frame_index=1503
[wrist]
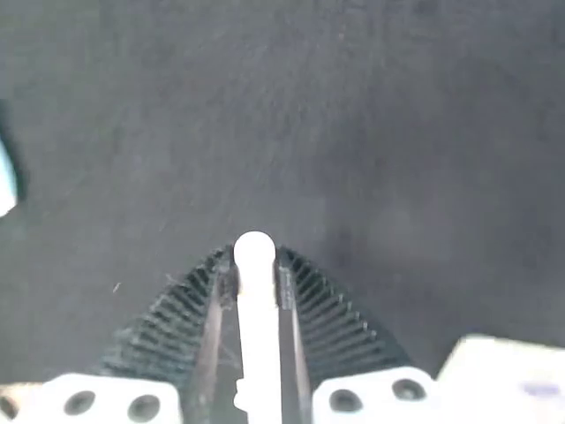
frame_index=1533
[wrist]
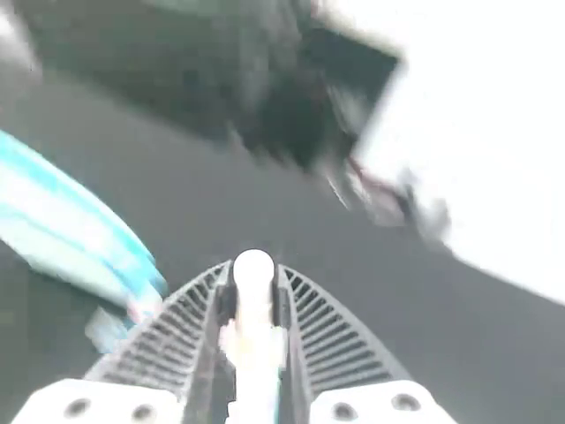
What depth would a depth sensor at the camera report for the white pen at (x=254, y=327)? ~5.0 inches.
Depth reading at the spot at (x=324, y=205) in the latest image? ~21.4 inches.
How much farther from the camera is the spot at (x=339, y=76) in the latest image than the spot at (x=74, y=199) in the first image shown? 44.5 inches.
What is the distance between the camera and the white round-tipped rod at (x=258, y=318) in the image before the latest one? ~5.1 inches.
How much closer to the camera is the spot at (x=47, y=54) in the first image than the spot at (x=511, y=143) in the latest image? 41.3 inches.
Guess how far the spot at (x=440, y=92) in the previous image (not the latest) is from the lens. ~5.5 inches.
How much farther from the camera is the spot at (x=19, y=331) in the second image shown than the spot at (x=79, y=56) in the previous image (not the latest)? 7.8 inches.
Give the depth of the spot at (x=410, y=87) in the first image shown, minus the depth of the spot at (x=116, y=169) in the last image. -14.4 inches.
